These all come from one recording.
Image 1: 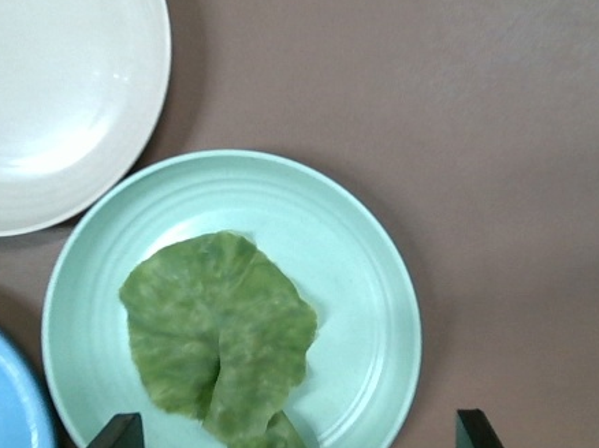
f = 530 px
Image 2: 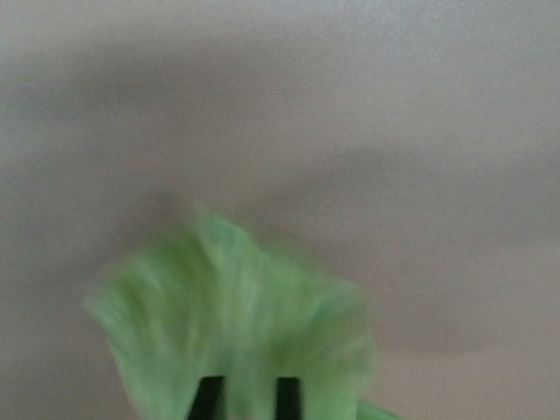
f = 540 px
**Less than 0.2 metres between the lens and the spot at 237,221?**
no

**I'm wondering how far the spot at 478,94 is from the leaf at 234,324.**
0.147 metres

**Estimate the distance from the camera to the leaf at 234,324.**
0.168 metres

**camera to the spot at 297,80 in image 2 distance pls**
0.229 metres

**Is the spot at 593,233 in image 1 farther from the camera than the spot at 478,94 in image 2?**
yes

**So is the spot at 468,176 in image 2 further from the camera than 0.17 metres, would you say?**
yes

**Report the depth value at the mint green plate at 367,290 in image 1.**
0.284 metres

